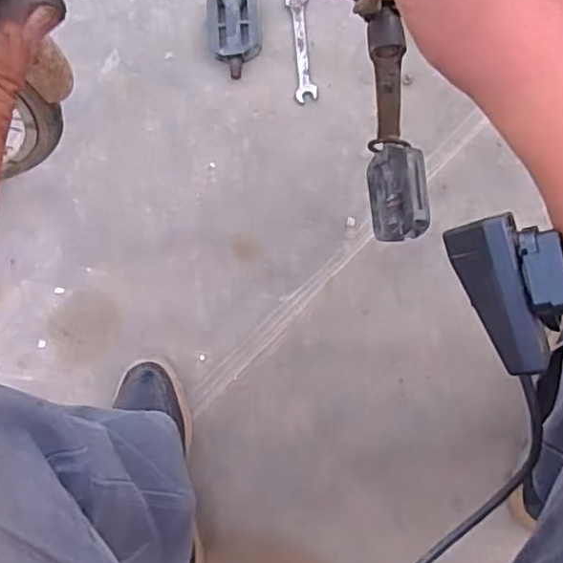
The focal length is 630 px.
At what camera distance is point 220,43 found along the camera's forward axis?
2.657 ft

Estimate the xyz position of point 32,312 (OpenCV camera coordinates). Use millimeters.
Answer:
(-325, 40, 825)

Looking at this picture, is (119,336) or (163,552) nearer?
(163,552)

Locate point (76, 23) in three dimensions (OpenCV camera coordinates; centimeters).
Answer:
(-27.4, -34.6, 84.4)

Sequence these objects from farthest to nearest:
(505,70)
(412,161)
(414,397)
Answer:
(414,397), (412,161), (505,70)

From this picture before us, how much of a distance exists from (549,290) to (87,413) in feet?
1.649

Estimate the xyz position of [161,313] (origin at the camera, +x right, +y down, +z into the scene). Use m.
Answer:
(-0.152, 0.040, 0.794)

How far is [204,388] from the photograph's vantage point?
775 millimetres

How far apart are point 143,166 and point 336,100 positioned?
0.264 metres

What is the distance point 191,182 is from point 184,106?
4.05 inches

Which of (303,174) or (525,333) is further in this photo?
(303,174)

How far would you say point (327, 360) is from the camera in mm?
760

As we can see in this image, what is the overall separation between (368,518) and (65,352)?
433 mm

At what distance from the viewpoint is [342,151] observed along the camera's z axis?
0.787 metres

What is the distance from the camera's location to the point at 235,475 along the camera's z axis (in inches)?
29.72

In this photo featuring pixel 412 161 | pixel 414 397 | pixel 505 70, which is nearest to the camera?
pixel 505 70

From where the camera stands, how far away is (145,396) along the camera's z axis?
75.2 cm

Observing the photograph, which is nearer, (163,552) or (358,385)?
(163,552)

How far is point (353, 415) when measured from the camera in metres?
0.760

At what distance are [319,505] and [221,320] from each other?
0.254 metres

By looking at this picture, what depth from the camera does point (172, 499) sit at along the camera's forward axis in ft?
2.077

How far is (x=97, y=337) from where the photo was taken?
0.803 m

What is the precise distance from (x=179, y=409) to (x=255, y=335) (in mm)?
127
